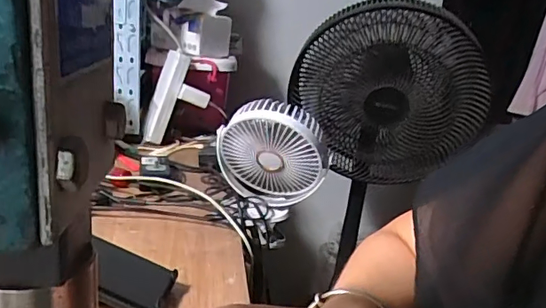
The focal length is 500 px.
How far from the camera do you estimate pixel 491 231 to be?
10.90 inches

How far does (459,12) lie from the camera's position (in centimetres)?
134.6

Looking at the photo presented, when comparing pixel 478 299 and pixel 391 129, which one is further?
pixel 391 129

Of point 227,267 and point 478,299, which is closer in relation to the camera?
point 478,299

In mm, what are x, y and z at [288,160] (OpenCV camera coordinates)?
(21, 8, 678)

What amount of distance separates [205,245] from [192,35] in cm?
56.0

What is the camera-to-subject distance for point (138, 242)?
1.983ft

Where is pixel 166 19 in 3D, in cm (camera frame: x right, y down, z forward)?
(-24.0, -30.2, 111.8)

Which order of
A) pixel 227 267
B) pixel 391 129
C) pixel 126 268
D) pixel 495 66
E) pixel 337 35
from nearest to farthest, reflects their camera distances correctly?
pixel 126 268, pixel 227 267, pixel 337 35, pixel 391 129, pixel 495 66

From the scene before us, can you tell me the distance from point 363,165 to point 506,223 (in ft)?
2.799

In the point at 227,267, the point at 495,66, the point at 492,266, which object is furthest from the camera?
the point at 495,66

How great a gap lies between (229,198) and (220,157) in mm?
64

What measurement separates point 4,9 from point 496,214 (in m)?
0.261

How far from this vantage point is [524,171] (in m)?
0.265

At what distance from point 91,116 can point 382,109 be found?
94.5 cm

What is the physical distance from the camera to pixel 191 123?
1001 mm

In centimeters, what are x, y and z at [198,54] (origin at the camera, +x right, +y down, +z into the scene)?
(-15.7, -20.9, 104.2)

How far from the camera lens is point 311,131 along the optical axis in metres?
0.645

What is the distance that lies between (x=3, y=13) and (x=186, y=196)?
632 mm

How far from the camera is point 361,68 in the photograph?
3.123ft

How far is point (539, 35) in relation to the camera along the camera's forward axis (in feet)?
4.480

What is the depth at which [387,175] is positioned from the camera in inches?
43.88

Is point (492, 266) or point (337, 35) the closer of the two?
point (492, 266)
